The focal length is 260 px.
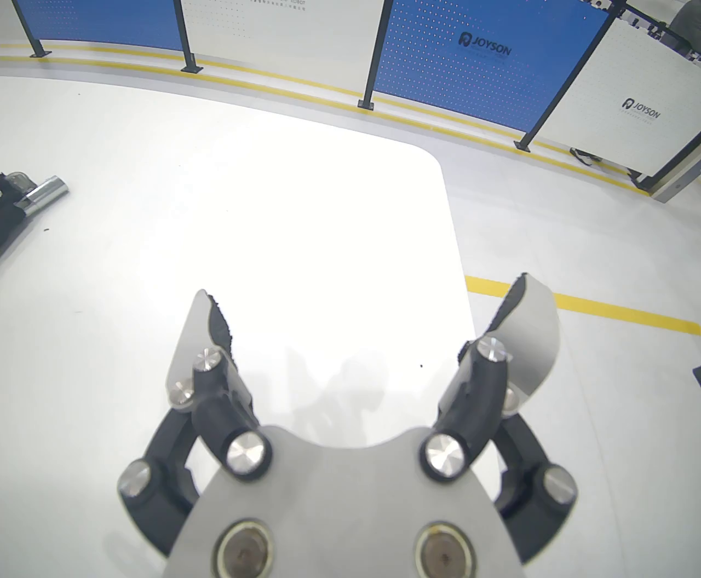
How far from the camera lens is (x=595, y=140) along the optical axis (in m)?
2.130

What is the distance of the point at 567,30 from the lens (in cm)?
157.9

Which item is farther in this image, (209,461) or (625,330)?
(625,330)

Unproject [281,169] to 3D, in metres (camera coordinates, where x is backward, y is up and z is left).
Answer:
(-0.331, 0.136, 0.085)

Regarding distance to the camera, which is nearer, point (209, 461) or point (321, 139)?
point (209, 461)

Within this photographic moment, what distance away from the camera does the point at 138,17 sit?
1802 millimetres

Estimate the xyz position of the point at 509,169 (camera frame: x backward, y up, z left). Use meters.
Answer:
(-2.060, 0.857, -1.281)

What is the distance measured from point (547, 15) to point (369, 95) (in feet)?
4.314

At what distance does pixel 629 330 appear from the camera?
1390mm

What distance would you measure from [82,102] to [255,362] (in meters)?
0.469

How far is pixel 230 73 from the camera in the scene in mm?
2102

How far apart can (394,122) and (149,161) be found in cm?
227.8

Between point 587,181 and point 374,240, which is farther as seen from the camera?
point 587,181

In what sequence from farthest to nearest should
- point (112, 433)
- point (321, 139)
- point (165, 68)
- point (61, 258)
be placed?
point (165, 68)
point (321, 139)
point (61, 258)
point (112, 433)

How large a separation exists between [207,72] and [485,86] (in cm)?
225.3

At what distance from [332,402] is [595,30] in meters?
2.758

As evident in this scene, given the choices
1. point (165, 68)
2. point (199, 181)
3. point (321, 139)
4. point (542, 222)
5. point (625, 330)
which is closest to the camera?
point (199, 181)

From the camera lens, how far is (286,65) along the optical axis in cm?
208.0

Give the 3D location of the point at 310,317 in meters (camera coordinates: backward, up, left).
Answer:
(-0.230, -0.036, 0.034)

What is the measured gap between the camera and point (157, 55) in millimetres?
2089

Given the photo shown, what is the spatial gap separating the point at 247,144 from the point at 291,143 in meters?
0.059

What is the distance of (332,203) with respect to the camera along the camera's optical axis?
31.3 centimetres

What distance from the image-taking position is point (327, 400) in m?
0.195
